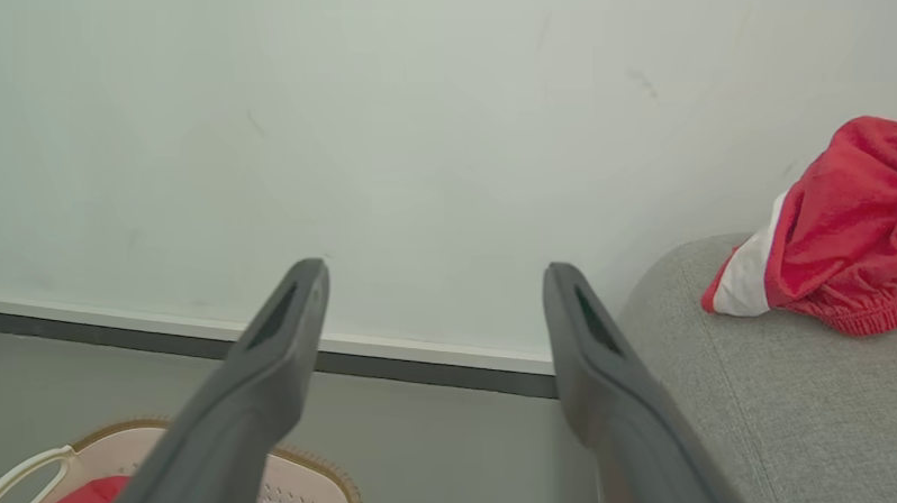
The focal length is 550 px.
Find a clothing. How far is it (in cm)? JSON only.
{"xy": [890, 230], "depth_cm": 31.3}
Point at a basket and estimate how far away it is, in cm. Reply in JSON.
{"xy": [306, 481], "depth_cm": 49.6}
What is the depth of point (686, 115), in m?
0.550
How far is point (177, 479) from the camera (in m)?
0.065
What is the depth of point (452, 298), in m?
0.706
